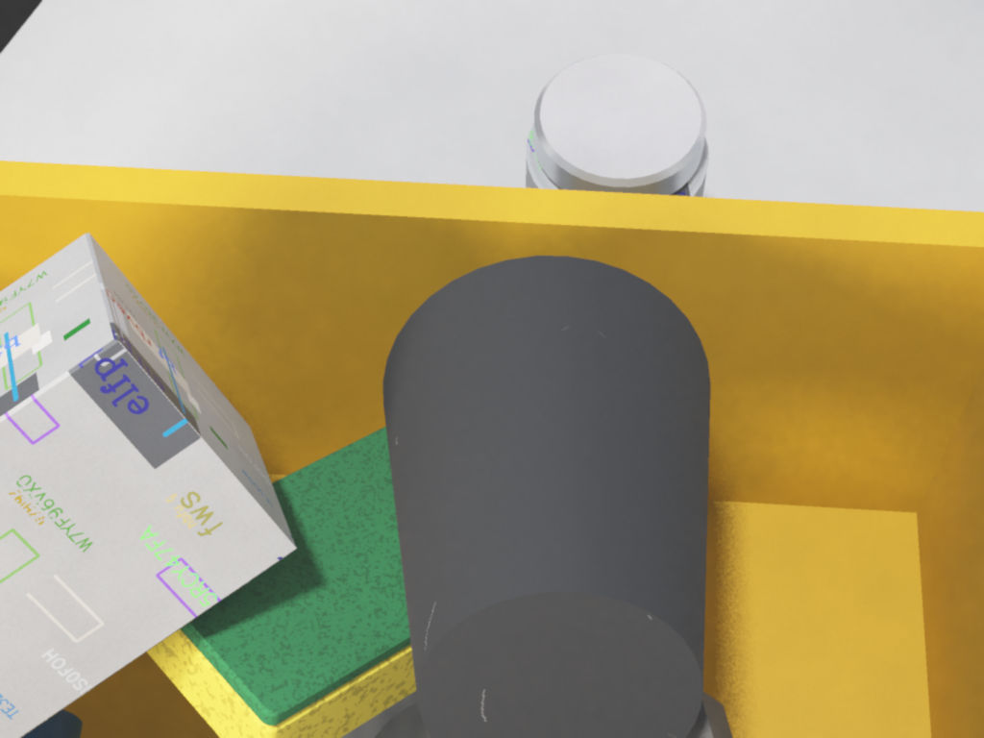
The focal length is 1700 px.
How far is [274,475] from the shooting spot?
636 millimetres

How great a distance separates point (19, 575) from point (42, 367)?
0.171 feet

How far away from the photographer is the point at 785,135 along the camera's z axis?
722 millimetres

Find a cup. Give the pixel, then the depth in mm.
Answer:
(552,503), 380 mm

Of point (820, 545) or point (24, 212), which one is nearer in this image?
point (24, 212)

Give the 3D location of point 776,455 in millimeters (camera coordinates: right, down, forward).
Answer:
(100, 30, 596)

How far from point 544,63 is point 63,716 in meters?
0.355

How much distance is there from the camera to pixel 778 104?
2.398ft

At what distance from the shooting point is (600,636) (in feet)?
1.208

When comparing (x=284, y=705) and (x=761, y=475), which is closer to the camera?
(x=284, y=705)

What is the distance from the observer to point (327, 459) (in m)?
0.503

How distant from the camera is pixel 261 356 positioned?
0.563 metres

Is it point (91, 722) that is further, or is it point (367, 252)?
point (91, 722)

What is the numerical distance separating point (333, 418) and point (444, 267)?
0.346 ft

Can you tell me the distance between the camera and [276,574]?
468mm

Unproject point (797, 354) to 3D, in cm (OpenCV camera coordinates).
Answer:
(9.7, -0.5, 53.9)

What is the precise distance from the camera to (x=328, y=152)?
0.719 meters

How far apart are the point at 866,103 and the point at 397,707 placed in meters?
0.337
